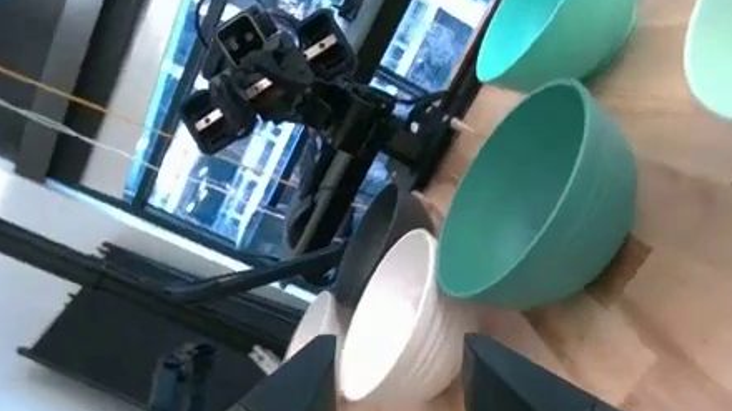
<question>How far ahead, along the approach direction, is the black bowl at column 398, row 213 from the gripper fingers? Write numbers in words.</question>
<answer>forty-four centimetres</answer>
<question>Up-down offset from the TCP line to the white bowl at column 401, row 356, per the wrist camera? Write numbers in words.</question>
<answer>fourteen centimetres down</answer>
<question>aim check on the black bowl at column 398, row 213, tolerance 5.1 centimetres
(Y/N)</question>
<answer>N</answer>
